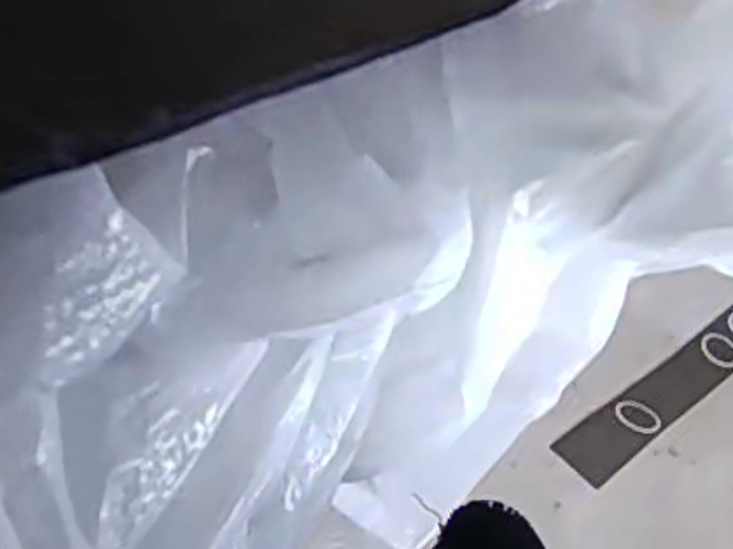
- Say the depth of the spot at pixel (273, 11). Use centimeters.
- 10.0 centimeters
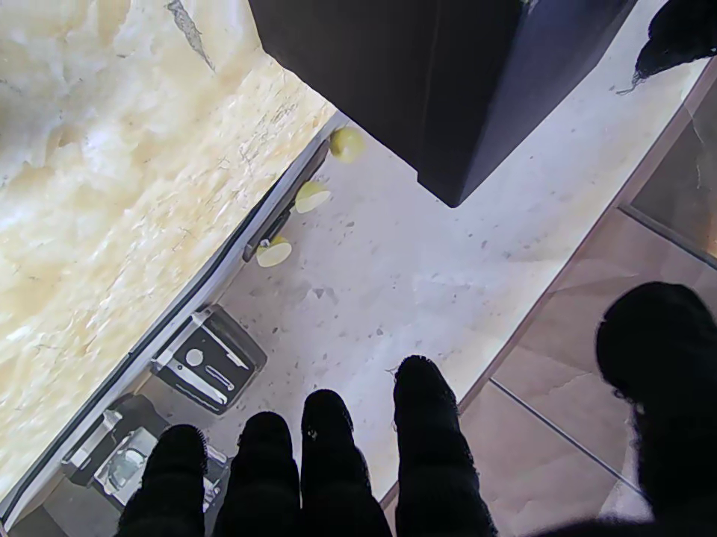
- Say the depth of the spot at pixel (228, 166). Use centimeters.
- 35.7 centimeters
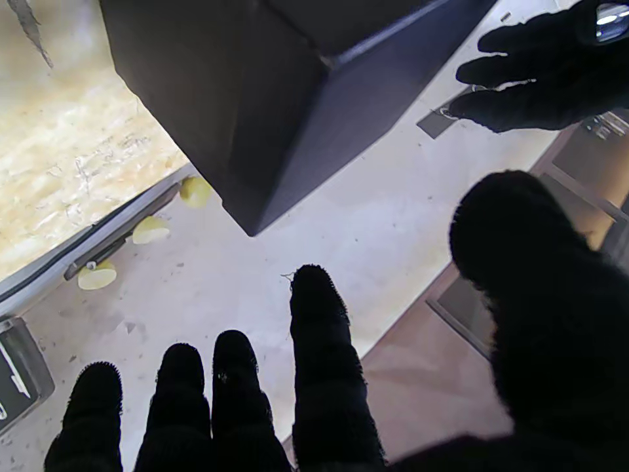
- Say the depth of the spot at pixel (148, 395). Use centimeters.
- 34.6 centimeters
